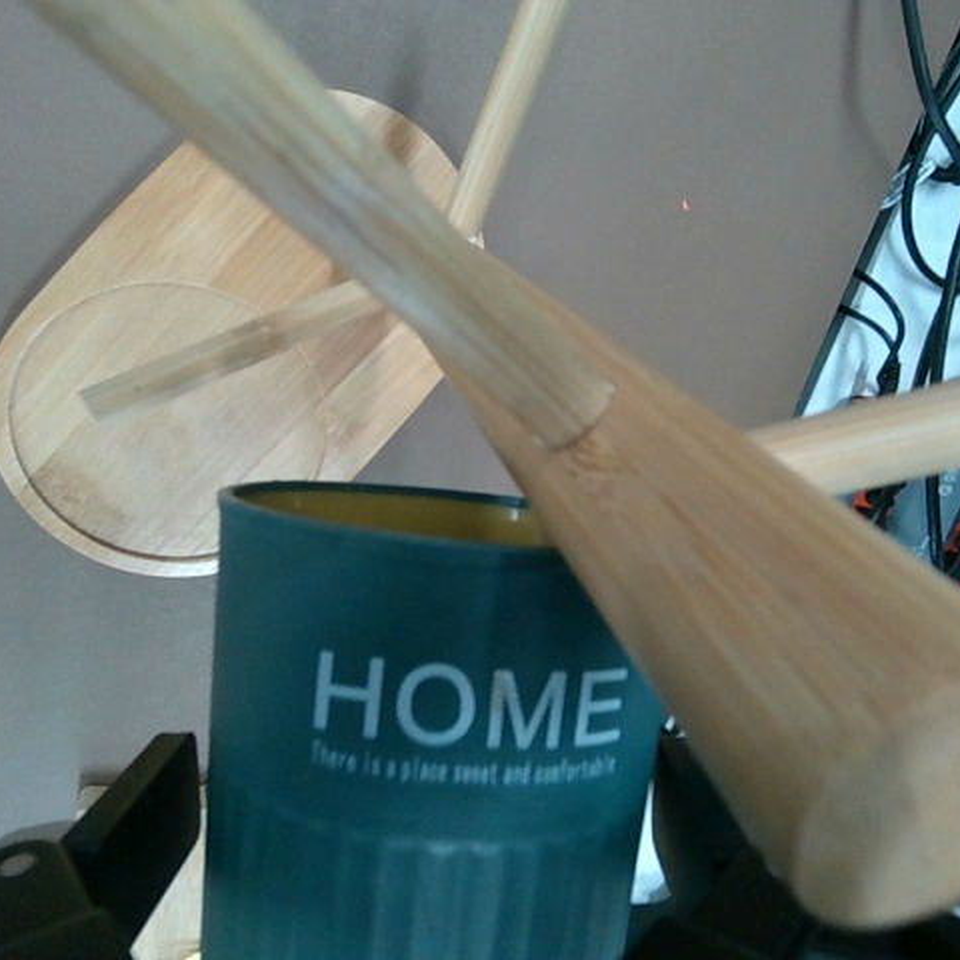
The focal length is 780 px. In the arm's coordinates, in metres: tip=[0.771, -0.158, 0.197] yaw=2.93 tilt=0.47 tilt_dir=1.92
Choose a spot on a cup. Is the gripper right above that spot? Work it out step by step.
Cup: at (429, 721)
Going straight down, the gripper lands at: (331, 435)
Error right in the picture ≈ -0.007 m (measured in the arm's xy plane; from this camera angle, the point appears right of the landing spot)
Error up in the picture ≈ 0.061 m (measured in the arm's xy plane; from this camera angle, the point appears below the landing spot)
Picture right, in the arm's axes = (cos(yaw), sin(yaw)) = (cos(2.93), sin(2.93)) = (-0.978, 0.210)
Picture up, in the arm's axes = (-sin(yaw), cos(yaw)) = (-0.210, -0.978)
Move = error right × picture right + error up × picture up = -0.007 × (-0.978, 0.210) + 0.061 × (-0.210, -0.978) = (-0.006, -0.061) m
Target = tip + move = (0.771, -0.158) + (-0.006, -0.061) = (0.765, -0.219) m
Length of the move = √((-0.006)² + (-0.061)²) = 0.061 m
Lined up (within 0.02 m)? 0.061 ≥ 0.02, so no
